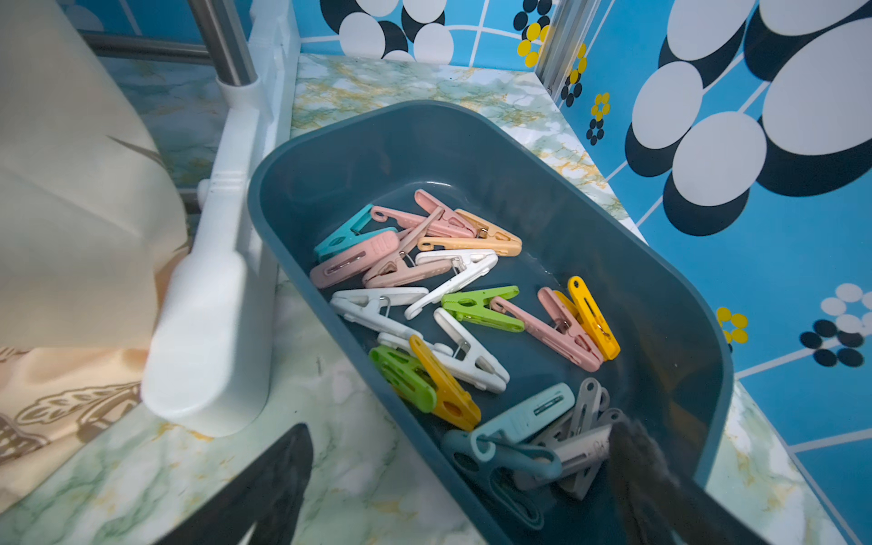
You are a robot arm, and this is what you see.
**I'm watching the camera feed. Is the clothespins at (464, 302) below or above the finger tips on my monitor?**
above

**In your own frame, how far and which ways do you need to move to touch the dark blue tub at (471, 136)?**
right 12 millimeters, up 66 millimeters, forward 194 millimeters

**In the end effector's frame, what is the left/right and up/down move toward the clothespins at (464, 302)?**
right 7 millimeters, down 23 millimeters

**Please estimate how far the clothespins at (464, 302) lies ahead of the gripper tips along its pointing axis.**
~109 millimeters

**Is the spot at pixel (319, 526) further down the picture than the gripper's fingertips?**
yes

